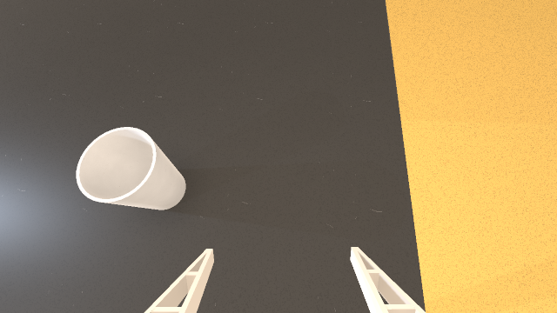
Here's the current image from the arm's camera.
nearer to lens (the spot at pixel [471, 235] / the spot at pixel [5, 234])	the spot at pixel [5, 234]
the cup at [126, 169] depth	29.0 cm
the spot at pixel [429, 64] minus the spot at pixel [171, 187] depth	120.1 cm
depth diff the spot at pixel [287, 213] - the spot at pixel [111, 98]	-8.5 cm
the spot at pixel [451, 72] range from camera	145.0 cm
